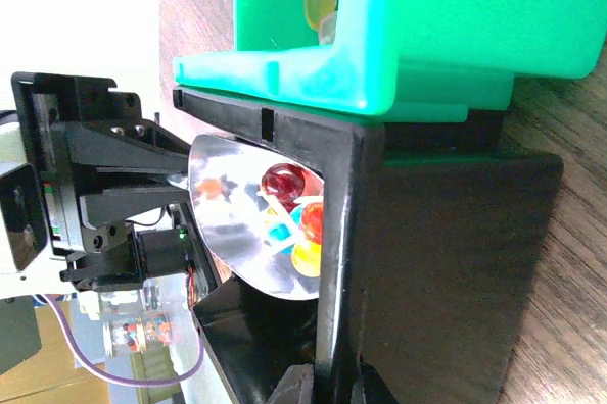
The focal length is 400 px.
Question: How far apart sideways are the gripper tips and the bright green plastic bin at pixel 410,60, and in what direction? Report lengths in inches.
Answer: right by 0.5 inches

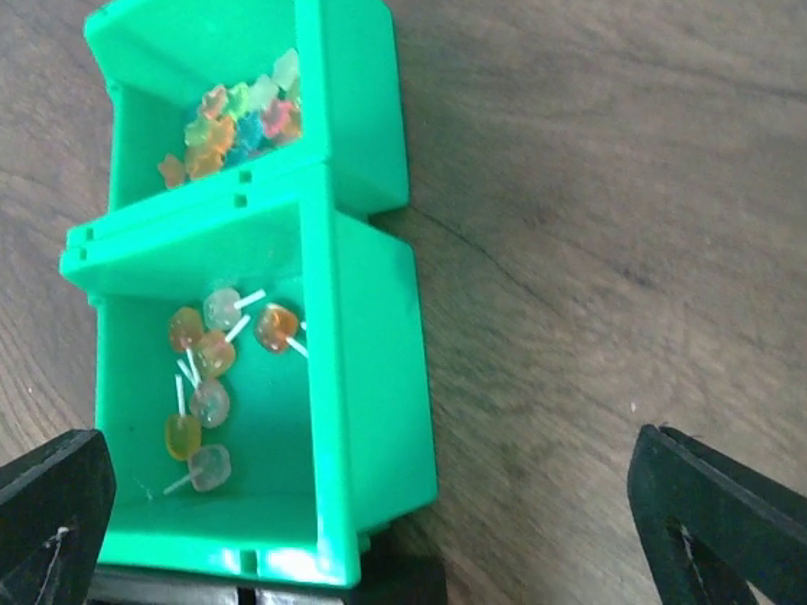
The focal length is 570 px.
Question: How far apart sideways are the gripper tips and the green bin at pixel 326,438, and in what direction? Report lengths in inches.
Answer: left by 0.5 inches

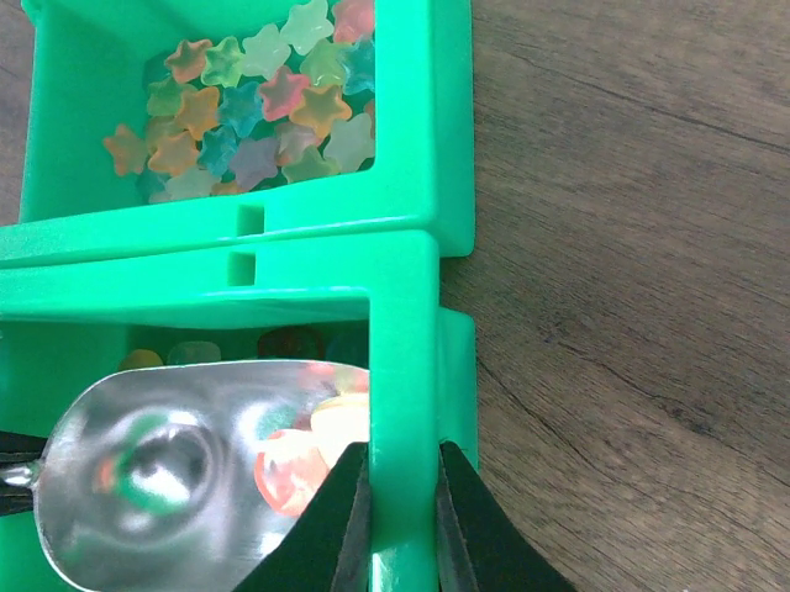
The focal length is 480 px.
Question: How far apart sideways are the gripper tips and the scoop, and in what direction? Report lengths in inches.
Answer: left by 2.8 inches

